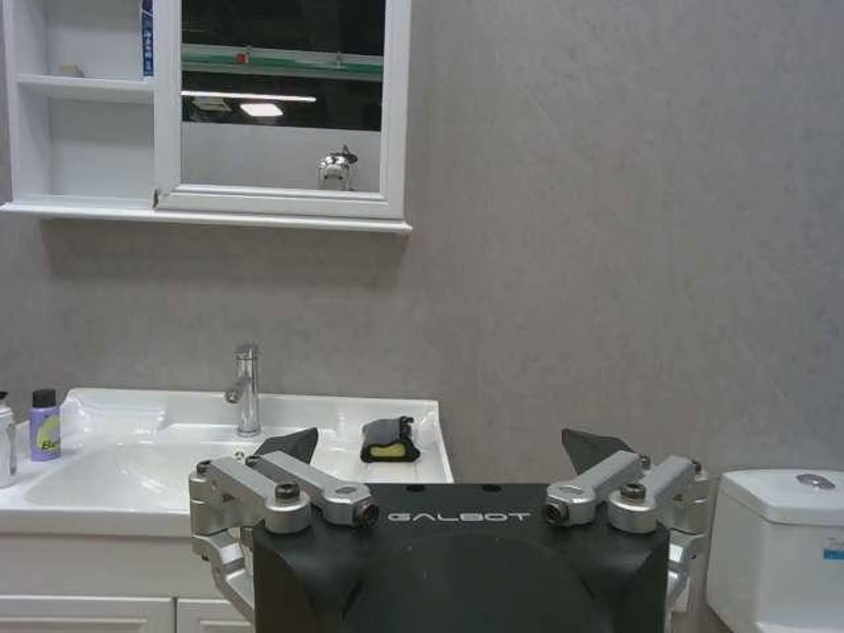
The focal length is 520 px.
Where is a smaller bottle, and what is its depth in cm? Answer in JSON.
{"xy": [45, 427], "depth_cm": 87.7}
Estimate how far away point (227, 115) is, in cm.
98.7
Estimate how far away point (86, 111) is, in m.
1.051
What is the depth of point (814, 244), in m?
1.151
